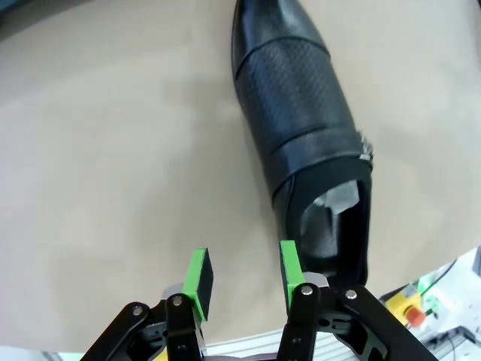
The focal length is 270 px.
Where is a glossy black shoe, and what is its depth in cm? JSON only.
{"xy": [314, 154], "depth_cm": 16.9}
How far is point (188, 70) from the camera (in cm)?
22.2
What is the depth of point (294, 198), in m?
0.177
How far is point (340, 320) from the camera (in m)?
0.092
